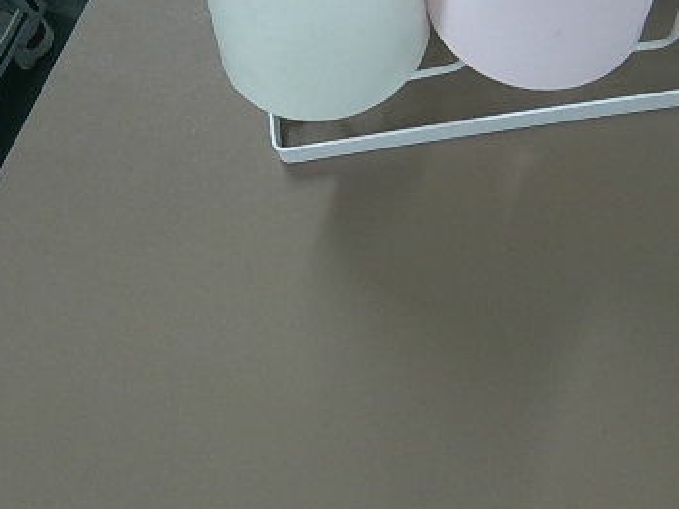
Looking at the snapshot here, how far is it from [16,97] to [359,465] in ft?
3.811

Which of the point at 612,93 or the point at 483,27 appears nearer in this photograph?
the point at 483,27

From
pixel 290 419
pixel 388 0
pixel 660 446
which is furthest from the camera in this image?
pixel 290 419

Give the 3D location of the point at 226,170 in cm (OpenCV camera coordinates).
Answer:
(-4.9, -3.6, 38.7)

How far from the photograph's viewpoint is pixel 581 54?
0.898 feet

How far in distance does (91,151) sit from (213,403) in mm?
126

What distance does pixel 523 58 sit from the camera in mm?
276

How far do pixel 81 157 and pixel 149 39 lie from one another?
0.063 m

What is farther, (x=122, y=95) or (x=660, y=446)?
(x=122, y=95)

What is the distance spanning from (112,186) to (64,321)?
0.200ft

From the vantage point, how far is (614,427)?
33.9 cm

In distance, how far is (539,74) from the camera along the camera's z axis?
0.921 ft

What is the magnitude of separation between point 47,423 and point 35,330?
3.9 centimetres

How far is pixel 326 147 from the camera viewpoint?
374 mm

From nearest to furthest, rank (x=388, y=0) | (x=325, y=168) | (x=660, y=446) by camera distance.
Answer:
(x=388, y=0) → (x=660, y=446) → (x=325, y=168)

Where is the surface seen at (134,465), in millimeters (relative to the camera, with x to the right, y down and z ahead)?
(-80, 82, 360)

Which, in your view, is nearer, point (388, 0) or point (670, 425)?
point (388, 0)

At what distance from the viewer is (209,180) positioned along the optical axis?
38.7cm

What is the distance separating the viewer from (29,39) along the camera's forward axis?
4.466ft

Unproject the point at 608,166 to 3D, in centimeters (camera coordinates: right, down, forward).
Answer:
(11.0, -3.6, 36.4)

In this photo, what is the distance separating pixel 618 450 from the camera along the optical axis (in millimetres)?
336

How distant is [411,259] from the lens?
0.366 meters

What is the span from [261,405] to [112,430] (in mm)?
61
